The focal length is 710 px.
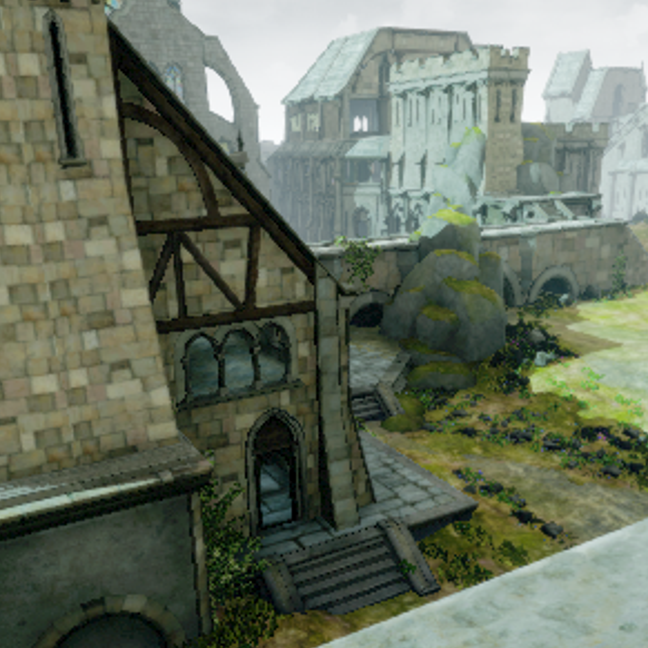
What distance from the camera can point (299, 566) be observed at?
18.7 meters

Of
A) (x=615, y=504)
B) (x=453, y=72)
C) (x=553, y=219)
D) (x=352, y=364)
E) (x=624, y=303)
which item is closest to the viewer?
(x=615, y=504)

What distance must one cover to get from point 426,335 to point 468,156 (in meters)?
24.3

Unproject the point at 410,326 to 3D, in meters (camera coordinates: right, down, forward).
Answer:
(4.83, 0.24, 38.92)

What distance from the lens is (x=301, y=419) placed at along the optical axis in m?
20.0

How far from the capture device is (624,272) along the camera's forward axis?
50.6 m

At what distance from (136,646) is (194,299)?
8305mm

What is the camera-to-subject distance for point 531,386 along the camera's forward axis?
33345 millimetres

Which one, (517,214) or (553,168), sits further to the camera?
(553,168)

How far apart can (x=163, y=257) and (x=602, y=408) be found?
70.7 ft

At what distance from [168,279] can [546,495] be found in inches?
590

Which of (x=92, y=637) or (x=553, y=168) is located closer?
(x=92, y=637)

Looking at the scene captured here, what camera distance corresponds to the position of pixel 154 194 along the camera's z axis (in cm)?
1696

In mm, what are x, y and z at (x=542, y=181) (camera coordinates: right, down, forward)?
(17730, -11282, 58033)

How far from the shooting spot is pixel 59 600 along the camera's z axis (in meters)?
14.6

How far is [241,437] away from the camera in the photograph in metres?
19.2

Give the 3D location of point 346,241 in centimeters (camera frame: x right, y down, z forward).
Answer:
(145, -483, 4362)

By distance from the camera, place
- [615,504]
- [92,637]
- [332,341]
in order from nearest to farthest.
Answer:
1. [92,637]
2. [332,341]
3. [615,504]

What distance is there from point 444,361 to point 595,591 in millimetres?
34468

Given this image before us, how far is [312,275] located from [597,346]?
23.4 meters

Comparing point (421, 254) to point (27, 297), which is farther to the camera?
point (421, 254)

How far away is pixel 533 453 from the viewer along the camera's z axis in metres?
27.5

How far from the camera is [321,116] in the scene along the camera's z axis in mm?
73418
